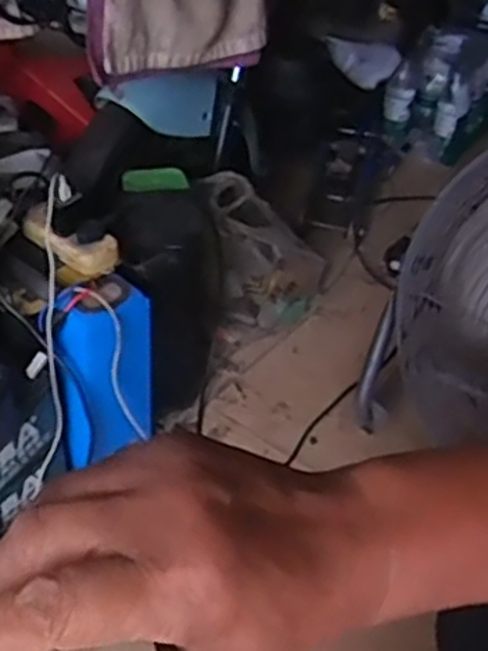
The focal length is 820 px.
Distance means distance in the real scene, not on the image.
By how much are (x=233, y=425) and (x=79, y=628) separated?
0.921 metres

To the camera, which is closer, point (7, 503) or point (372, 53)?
point (7, 503)

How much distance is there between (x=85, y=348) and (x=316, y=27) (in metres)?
0.741

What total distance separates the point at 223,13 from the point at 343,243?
0.643 metres

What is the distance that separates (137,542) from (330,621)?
0.081 m

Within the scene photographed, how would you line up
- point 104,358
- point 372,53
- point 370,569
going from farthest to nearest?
point 372,53 > point 104,358 > point 370,569

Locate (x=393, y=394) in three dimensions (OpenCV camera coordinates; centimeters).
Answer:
(20.5, 9.4, 112.6)

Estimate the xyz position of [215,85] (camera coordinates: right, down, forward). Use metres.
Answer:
(-0.041, -0.348, 1.168)

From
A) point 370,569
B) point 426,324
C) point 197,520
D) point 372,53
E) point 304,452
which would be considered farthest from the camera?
point 372,53

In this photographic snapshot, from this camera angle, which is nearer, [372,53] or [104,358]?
[104,358]

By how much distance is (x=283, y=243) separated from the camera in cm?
125.9

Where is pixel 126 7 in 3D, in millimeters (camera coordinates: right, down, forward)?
(-128, -347, 878)

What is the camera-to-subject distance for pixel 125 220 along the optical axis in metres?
1.019

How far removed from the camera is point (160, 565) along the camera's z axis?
0.272 metres

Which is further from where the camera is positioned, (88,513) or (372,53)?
(372,53)

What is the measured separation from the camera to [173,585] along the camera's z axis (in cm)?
26.9

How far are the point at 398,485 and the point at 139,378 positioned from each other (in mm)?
671

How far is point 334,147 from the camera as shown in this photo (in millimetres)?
1579

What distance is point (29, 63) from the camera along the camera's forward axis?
1324 millimetres

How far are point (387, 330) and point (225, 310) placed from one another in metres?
0.277

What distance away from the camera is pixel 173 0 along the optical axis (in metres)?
0.918

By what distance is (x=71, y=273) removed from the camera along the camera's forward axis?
0.998 m

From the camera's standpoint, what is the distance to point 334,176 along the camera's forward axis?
1531 mm
